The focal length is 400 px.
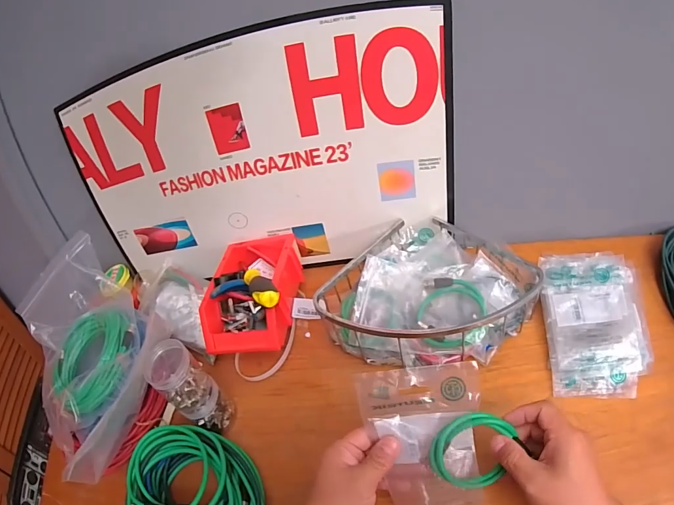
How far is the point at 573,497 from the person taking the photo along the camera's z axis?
0.792 feet

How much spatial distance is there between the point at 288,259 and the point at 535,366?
37.9 cm

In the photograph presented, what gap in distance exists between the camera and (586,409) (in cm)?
39.4

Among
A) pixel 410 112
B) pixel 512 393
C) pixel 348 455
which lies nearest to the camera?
pixel 348 455

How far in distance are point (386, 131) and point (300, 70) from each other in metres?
0.141

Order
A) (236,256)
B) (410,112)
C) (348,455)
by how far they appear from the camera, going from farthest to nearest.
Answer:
(236,256), (410,112), (348,455)

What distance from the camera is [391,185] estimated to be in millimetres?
569

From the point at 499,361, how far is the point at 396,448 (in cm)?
21.2

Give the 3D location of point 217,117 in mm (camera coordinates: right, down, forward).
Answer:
(-173, -183, 518)

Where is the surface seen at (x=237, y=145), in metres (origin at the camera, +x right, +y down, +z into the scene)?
(-0.145, -0.148, 0.540)

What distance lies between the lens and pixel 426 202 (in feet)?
1.920

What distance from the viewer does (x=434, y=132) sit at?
1.673 ft

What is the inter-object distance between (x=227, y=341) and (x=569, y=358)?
18.30 inches

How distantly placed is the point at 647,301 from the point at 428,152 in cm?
41.2

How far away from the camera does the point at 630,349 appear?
1.322ft

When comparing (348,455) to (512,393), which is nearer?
(348,455)

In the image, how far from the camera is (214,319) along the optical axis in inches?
22.43

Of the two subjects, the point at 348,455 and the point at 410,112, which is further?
the point at 410,112

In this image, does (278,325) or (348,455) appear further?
(278,325)

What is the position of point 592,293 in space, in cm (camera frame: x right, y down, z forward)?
(35.0, 5.4, 47.2)

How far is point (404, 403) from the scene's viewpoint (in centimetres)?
35.3

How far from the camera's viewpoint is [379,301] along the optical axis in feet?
1.721

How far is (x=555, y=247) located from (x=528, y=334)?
21.0cm
